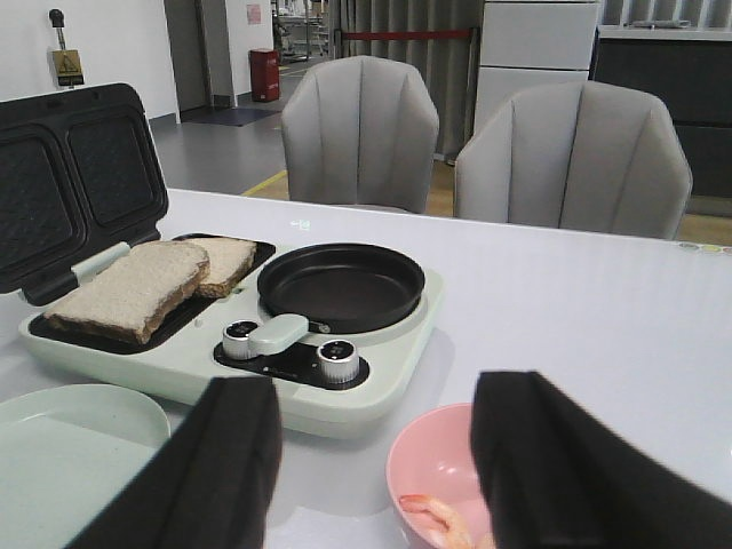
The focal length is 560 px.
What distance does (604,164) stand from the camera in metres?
1.235

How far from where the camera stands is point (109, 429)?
1.516 ft

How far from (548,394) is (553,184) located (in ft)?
4.210

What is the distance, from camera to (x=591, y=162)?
1253 millimetres

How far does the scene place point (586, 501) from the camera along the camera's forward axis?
3.04 inches

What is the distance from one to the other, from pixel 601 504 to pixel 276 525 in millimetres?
356

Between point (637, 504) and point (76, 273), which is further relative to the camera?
point (76, 273)

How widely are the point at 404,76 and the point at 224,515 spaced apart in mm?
1788

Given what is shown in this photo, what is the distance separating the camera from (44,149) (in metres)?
0.551

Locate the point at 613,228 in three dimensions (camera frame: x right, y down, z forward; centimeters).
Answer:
(54.6, -7.2, 123.4)

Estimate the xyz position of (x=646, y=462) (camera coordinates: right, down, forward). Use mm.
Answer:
(38, 27, 76)

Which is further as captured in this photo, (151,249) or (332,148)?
(332,148)

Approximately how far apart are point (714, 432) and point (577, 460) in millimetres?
478

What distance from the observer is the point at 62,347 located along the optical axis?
19.09 inches

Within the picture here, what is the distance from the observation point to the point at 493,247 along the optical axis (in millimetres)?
815

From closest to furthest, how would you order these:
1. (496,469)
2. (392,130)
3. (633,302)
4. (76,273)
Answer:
(496,469) < (76,273) < (633,302) < (392,130)

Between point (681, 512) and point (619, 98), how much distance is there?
1328mm

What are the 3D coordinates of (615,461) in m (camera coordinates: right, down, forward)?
(0.034, 0.027, 0.076)

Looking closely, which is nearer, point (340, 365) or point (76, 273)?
point (340, 365)

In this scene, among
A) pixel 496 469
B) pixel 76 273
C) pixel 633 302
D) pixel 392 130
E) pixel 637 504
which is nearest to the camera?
pixel 637 504

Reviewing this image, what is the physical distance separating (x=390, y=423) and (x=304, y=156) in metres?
1.394

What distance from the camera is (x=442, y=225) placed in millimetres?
894

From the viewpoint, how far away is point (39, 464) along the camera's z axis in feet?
1.405
